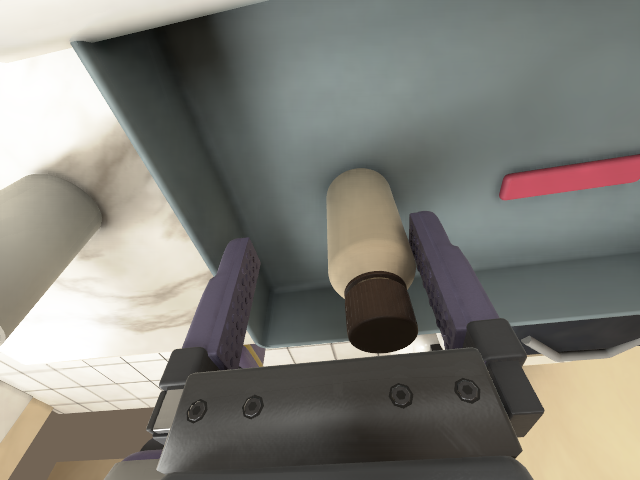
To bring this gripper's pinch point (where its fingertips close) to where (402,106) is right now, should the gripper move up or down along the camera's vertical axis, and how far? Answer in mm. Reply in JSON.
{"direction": "up", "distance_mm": 62}

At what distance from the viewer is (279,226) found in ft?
0.598

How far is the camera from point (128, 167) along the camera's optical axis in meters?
0.161

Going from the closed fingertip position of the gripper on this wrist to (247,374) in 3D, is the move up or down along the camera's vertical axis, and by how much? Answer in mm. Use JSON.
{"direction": "down", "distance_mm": 32}

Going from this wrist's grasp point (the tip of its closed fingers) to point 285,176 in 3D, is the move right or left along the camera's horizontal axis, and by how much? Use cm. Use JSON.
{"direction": "left", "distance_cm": 2.3}

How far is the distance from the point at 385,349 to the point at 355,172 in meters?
0.087

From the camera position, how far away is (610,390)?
0.798 m

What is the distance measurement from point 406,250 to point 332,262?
29mm

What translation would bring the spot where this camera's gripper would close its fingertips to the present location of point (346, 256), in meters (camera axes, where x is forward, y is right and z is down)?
(-0.019, 0.006, 0.007)

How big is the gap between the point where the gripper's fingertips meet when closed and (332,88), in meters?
0.068

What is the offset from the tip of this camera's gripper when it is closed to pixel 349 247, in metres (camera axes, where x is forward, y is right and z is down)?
(-0.019, 0.007, 0.003)

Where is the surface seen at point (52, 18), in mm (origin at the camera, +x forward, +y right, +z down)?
(70, -64, -53)

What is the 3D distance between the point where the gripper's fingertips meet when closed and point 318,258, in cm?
7.2

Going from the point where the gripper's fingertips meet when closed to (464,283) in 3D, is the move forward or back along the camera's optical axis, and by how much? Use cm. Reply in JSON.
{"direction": "back", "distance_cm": 4.2}

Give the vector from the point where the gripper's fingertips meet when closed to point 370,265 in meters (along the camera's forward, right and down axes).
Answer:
(-0.023, 0.014, 0.010)

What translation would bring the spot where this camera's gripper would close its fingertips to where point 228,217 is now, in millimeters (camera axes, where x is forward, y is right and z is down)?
(33, -56, -12)

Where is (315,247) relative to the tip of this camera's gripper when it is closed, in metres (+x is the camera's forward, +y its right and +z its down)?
(0.064, -0.007, 0.005)

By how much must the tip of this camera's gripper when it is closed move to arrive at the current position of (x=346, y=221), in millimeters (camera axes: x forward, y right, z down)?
(-7, 7, -8)

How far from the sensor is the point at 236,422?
0.202 ft

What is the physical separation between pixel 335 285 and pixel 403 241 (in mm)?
32
